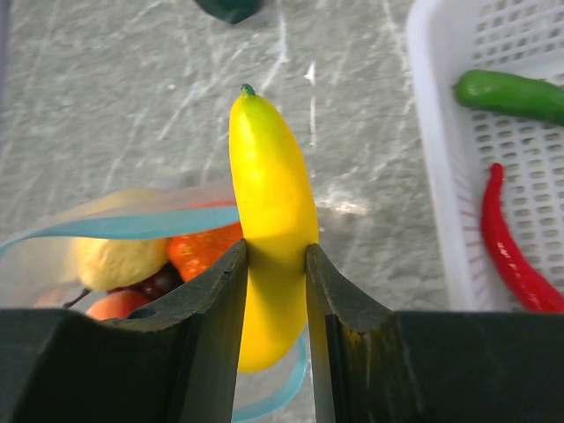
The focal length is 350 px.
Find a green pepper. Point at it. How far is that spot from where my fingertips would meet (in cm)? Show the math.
Where the fingertips would meet: pixel (276, 252), depth ~ 14.9 cm
Green pepper: pixel (504, 92), depth ~ 26.3 cm
Forward = object depth - fingertip depth = 26.3 - 14.9 = 11.4 cm
Right of the fingertips ~ 17.1 cm
Down from the fingertips ~ -10.8 cm
Distance = sqrt(forward**2 + right**2 + down**2) = sqrt(11.4**2 + 17.1**2 + (-10.8)**2) = 23.2 cm
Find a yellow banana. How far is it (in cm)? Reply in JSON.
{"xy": [269, 171], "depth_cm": 12.7}
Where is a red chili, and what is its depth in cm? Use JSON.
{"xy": [538, 295], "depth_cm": 24.5}
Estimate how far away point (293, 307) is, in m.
0.15
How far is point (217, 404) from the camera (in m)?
0.08
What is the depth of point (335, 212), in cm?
33.6
